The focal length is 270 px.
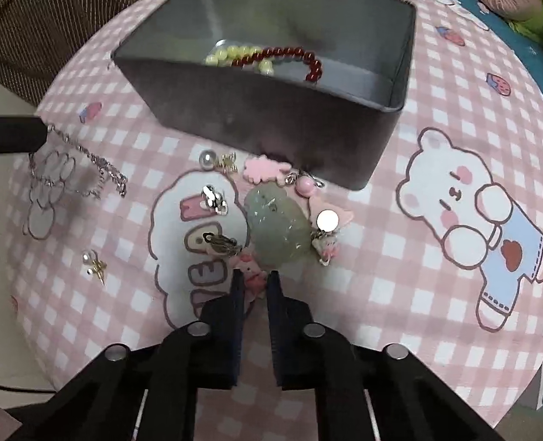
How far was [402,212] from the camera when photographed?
0.133 m

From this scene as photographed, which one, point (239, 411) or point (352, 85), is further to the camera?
point (352, 85)

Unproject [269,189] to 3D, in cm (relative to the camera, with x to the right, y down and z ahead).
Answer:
(-0.1, -1.6, 14.2)

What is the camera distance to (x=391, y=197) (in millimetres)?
136

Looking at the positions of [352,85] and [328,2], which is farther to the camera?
[352,85]

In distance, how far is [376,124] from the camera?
0.084 m

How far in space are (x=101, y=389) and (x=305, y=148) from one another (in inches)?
4.78

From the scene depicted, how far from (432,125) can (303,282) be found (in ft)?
0.424

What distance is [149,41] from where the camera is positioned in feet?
0.403

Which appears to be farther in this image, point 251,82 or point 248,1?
point 248,1

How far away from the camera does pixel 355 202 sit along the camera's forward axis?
0.453 feet

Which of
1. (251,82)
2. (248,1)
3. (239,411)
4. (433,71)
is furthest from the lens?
(433,71)

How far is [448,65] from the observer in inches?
6.25

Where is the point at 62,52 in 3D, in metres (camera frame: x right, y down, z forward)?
(-0.550, -0.448, 0.446)

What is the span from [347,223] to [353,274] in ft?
0.086

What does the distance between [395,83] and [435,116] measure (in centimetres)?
4.5

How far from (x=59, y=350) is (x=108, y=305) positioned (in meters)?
0.064

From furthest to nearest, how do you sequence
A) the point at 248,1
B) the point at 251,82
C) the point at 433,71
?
the point at 433,71 > the point at 248,1 > the point at 251,82

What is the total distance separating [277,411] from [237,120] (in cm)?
14.7

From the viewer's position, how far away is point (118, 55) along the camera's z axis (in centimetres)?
10.7

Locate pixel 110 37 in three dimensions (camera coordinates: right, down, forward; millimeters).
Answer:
(-190, -219, 223)

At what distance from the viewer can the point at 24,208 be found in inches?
6.54

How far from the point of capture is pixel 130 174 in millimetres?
159
